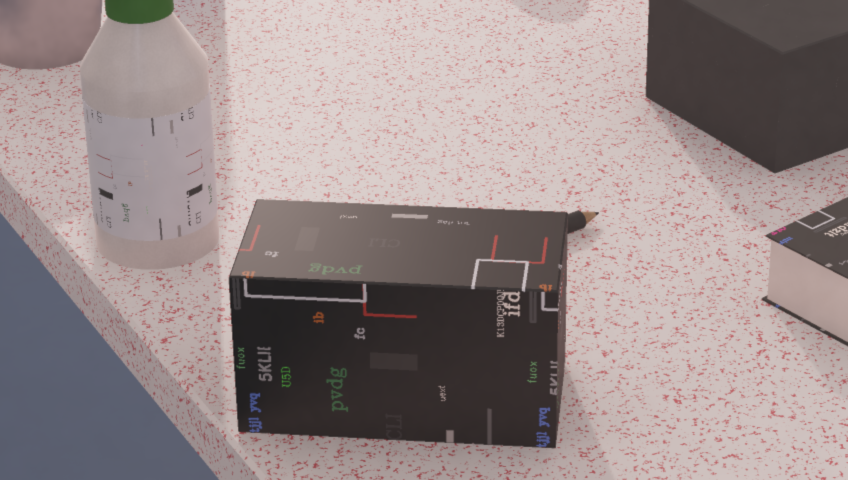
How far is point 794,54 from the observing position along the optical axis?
3.698ft

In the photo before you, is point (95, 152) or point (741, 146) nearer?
point (95, 152)

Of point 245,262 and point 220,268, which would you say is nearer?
point 245,262

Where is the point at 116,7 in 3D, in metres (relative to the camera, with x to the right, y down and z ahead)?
(-0.133, -0.100, 1.038)

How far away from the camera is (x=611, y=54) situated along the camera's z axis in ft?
4.178

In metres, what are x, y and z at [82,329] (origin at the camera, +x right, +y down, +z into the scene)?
(-0.358, 0.094, 2.520)

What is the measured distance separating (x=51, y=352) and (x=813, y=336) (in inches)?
61.30

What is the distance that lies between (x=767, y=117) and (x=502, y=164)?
0.424 ft

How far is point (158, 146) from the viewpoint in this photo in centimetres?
105.4

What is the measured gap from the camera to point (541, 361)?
937 millimetres

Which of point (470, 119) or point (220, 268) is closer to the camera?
point (220, 268)

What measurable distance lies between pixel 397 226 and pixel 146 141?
0.477 feet

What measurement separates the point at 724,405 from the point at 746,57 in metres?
0.228

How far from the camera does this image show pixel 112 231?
1.081m

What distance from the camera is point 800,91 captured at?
1140 mm

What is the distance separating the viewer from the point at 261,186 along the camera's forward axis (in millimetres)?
1151

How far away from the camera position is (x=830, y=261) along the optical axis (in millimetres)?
1017
